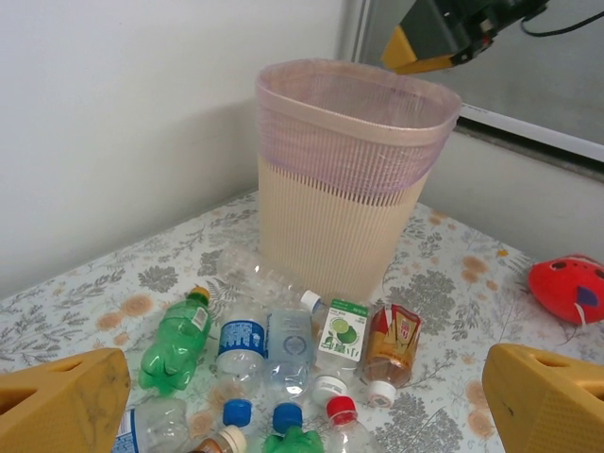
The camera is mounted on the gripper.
| depth to the lime-label bottle near x=342, y=333 (inches) | 19.0 |
| depth to the point at x=503, y=109 (inches) | 30.6 |
| depth to the blue-label bottle near x=243, y=338 (inches) | 17.4 |
